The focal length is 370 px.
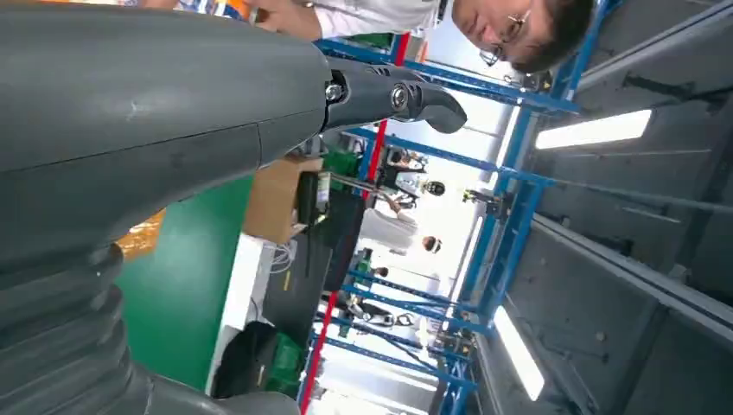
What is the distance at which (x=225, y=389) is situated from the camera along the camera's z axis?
973mm

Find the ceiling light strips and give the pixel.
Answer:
(593, 130)
